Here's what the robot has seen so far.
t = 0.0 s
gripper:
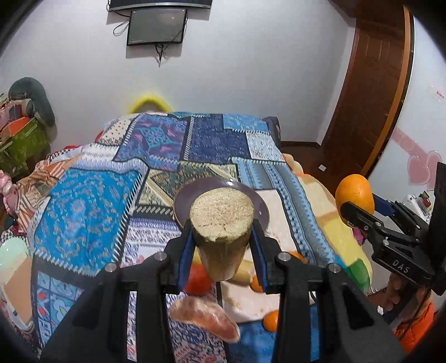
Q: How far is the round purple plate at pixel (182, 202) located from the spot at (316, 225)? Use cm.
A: distance from the round purple plate at pixel (182, 202) to the spot at (316, 225) is roughly 31.1 cm
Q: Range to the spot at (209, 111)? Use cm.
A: The spot at (209, 111) lies at roughly 136.9 cm from the camera.
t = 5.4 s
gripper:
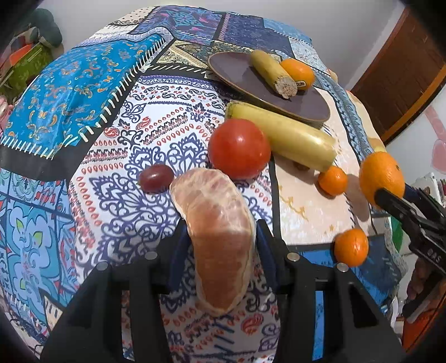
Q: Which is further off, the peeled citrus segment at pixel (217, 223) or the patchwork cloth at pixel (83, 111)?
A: Of the two, the peeled citrus segment at pixel (217, 223) and the patchwork cloth at pixel (83, 111), the farther is the patchwork cloth.
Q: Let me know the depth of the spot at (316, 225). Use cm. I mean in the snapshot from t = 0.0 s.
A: The camera's distance to the spot at (316, 225) comes out to 35.9 cm.
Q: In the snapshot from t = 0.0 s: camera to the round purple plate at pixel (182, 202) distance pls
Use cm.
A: The camera's distance to the round purple plate at pixel (182, 202) comes out to 33.2 cm.
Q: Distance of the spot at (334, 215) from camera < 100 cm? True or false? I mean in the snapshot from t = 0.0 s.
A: true
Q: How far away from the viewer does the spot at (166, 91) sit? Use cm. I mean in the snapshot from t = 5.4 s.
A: Looking through the camera, the spot at (166, 91) is about 16.9 cm away.
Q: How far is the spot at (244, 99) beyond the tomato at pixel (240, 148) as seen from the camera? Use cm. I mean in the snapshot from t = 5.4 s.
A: The distance from the camera to the spot at (244, 99) exceeds that to the tomato at pixel (240, 148) by 6.7 cm.
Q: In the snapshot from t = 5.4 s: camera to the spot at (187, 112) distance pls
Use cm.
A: Measured from the camera, the spot at (187, 112) is 16.2 cm away.
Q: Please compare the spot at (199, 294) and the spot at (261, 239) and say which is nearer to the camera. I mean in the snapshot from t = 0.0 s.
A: Checking the spot at (199, 294) against the spot at (261, 239), the one with less depth is the spot at (261, 239).
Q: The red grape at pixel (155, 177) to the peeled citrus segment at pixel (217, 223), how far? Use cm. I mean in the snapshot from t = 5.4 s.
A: The real-world distance between the red grape at pixel (155, 177) and the peeled citrus segment at pixel (217, 223) is approximately 5.8 cm.
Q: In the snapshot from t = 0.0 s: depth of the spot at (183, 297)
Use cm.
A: Looking through the camera, the spot at (183, 297) is about 20.5 cm away.
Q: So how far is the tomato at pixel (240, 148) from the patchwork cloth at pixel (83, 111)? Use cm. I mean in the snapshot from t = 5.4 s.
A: As the crow flies, the tomato at pixel (240, 148) to the patchwork cloth at pixel (83, 111) is 17.7 cm.
